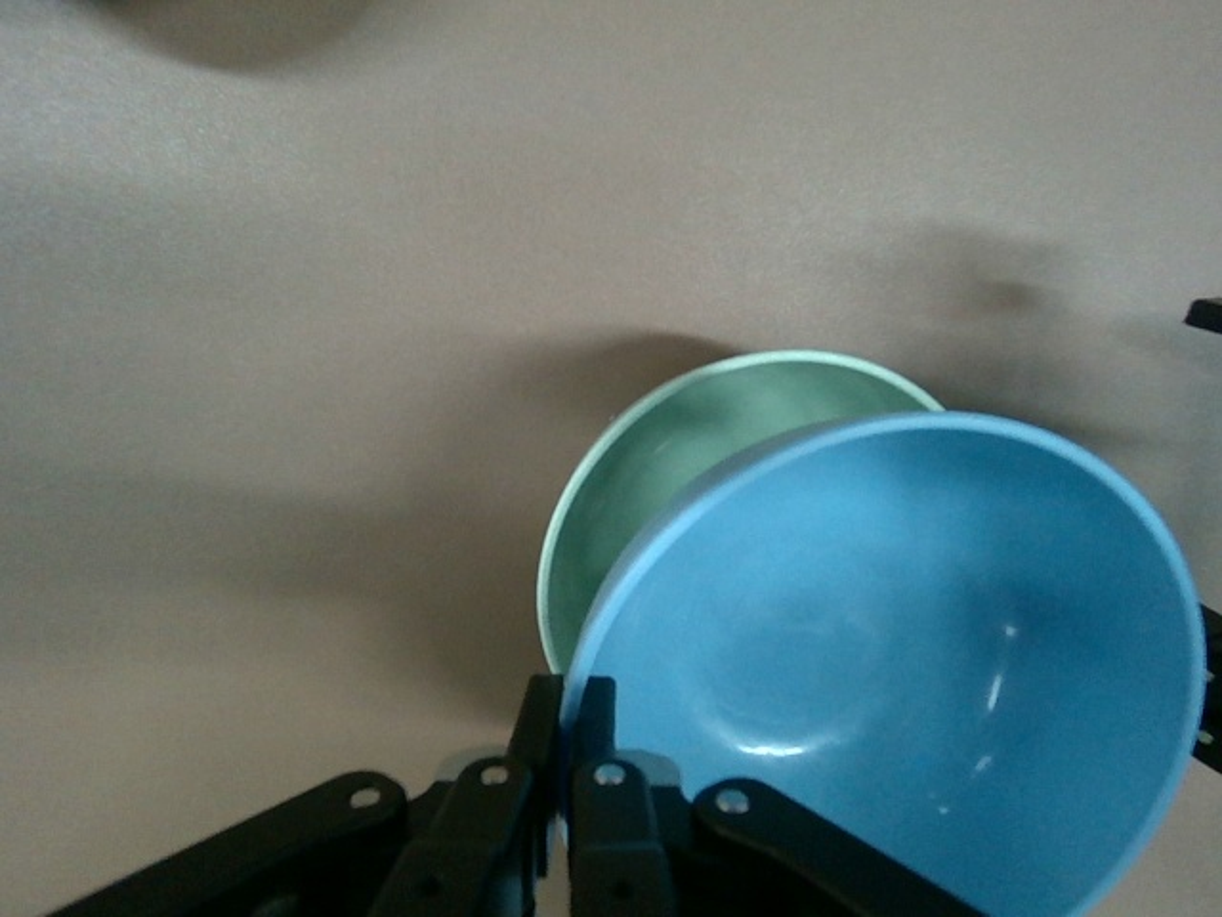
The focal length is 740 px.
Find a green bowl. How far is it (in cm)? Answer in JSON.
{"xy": [728, 405], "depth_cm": 22.7}
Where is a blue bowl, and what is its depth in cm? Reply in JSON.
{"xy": [923, 621], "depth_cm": 18.6}
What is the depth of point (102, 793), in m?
0.252
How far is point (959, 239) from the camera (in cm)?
24.3
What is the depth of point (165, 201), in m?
0.209
